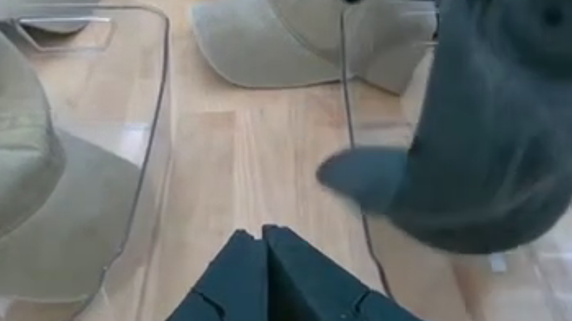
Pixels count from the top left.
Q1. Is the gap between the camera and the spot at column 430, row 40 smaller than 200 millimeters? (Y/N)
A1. N

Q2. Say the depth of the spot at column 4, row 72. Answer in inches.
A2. about 12 inches

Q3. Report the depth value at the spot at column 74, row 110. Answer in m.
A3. about 0.45 meters

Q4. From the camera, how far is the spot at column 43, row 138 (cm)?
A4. about 29 centimeters

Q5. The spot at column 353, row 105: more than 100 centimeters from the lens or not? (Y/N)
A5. N

